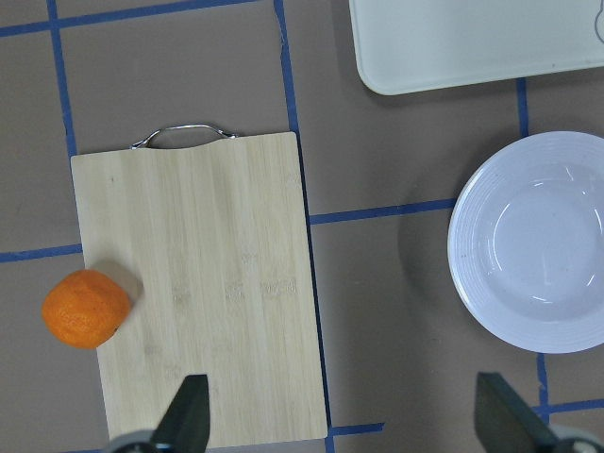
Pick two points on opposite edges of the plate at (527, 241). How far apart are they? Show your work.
Physical size ≈ 21.2 cm
Edges: (526, 138), (526, 348)
Apparent size = 348 − 138 = 210 px
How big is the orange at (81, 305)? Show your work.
Physical size ≈ 7.0 cm
Edges: (58, 285), (113, 334)
Apparent size = √((113 − 58)² + (334 − 285)²) = 74 px
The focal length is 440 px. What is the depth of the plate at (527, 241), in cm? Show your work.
Distance = focal length × physical size ÷ apparent size = 440 × 21.2 ÷ 210 = 44.4 cm
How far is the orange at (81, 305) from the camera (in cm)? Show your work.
Distance = focal length × physical size ÷ apparent size = 440 × 7.0 ÷ 74 = 41.6 cm
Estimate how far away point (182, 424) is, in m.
0.118
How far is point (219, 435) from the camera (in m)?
0.489
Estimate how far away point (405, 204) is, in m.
0.469
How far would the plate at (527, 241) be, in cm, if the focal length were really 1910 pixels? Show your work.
Distance = focal length × physical size ÷ apparent size = 1910 × 21.2 ÷ 210 = 192.8 cm
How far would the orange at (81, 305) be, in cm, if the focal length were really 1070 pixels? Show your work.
Distance = focal length × physical size ÷ apparent size = 1070 × 7.0 ÷ 74 = 101.2 cm
